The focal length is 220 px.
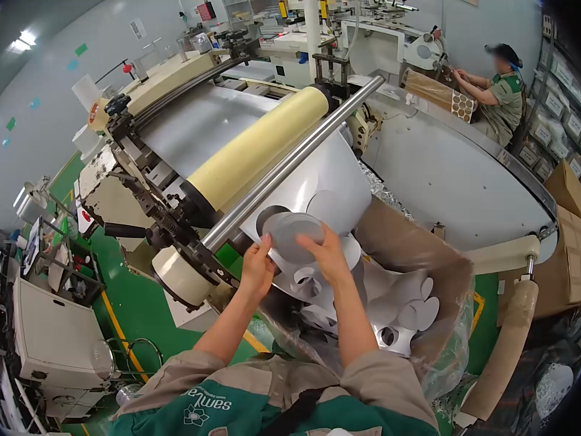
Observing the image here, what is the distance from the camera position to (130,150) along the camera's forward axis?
13.52 inches

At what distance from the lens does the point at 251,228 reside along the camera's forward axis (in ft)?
1.385

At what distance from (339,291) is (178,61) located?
3.303ft

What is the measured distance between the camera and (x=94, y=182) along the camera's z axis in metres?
0.391

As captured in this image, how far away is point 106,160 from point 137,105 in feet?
0.649

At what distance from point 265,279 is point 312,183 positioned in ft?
0.755

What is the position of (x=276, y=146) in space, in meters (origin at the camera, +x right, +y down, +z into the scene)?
(-0.026, -0.136, 0.413)

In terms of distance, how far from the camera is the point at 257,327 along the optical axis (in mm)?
1210

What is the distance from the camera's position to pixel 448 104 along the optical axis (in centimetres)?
114.2

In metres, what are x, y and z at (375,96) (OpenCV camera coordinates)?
(0.264, -0.368, 0.577)

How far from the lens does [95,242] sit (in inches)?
73.66

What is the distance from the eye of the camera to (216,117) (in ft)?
1.934

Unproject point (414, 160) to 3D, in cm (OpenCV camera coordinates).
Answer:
(41.0, -18.6, 63.5)

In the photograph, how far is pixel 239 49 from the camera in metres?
0.501

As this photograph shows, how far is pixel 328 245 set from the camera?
0.393 m
